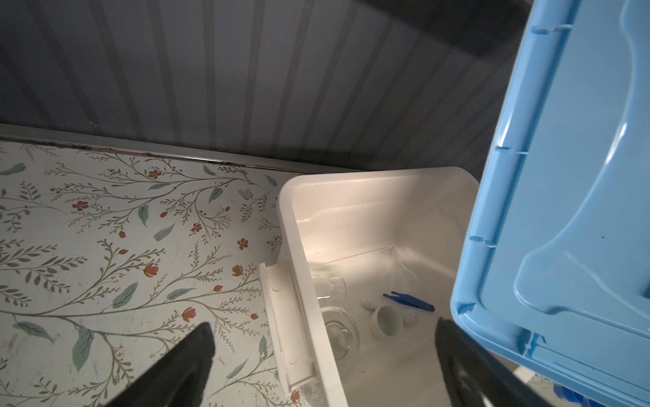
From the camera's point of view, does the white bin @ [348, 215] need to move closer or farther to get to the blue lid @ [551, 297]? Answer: closer
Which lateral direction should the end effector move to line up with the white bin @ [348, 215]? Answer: right
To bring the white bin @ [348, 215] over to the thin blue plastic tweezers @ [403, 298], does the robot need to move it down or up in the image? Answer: down
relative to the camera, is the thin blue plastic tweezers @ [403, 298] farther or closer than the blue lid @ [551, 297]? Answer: farther
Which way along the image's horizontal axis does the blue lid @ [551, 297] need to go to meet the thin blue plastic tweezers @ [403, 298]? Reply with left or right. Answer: left
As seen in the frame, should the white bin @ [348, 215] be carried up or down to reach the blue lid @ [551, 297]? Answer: down
